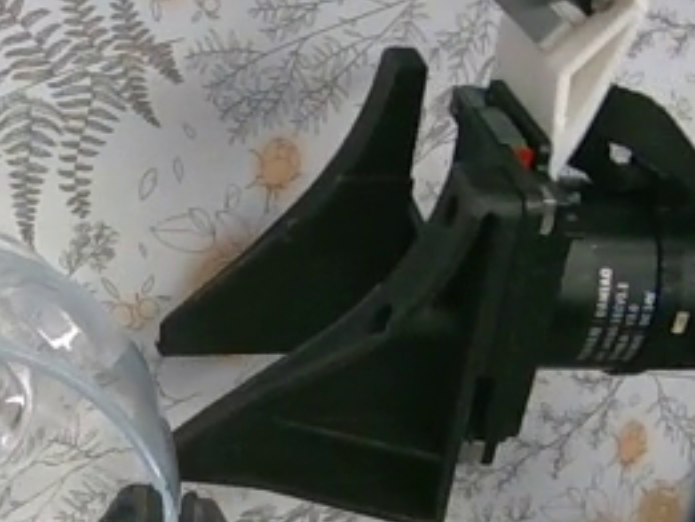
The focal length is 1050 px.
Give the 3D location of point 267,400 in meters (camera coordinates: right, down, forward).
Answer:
(-0.022, 0.038, 0.282)

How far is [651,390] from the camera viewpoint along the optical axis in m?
0.516

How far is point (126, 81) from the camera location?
0.385 meters

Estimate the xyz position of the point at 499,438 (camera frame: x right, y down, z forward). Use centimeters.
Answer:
(4.3, 5.1, 30.5)

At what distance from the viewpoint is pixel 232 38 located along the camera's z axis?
409 millimetres

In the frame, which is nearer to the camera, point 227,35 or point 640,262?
point 640,262

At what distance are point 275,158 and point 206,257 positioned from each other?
4.9 cm

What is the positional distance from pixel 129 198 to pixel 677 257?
18.8 centimetres

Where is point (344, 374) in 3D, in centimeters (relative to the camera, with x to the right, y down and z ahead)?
(-0.1, 3.0, 27.7)

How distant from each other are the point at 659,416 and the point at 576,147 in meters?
0.249

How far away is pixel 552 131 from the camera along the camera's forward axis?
0.909 ft

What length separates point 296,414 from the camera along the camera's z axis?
28.4 centimetres

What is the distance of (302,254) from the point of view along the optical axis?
13.70 inches

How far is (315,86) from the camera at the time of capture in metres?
0.427

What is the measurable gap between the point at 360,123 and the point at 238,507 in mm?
156

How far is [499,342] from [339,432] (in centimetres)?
5.0

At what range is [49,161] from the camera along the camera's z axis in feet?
1.205

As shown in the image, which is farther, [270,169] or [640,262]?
[270,169]

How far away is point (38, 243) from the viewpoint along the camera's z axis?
1.190ft

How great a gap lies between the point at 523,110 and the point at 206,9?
161mm
